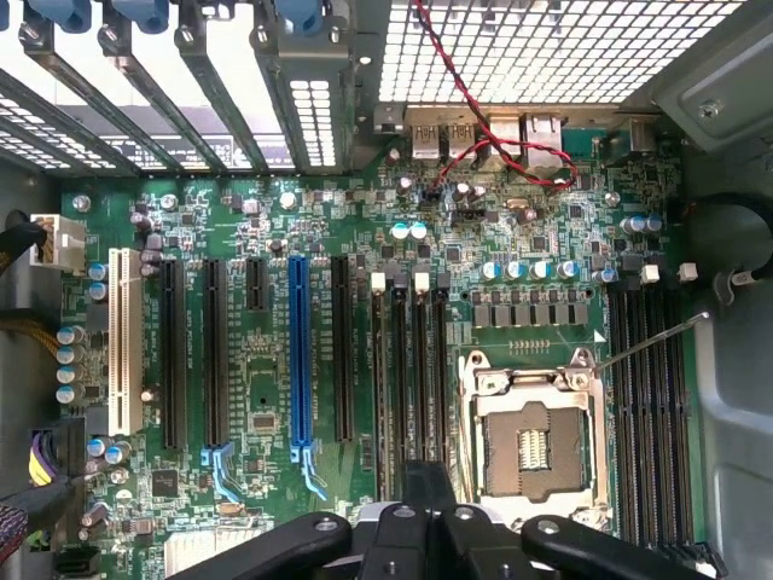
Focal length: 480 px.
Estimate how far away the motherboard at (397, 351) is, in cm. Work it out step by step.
Actual size: about 29.1 cm
Opposite edges: (62, 374), (651, 334)
Apparent size = sqrt((651 - 62)^2 + (374 - 334)^2) = 590 px
Depth = focal length * actual size / apparent size = 480 * 29.1 / 590 = 23.7 cm
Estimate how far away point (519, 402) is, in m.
0.24
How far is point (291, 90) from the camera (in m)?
0.15
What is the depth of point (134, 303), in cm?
22.2
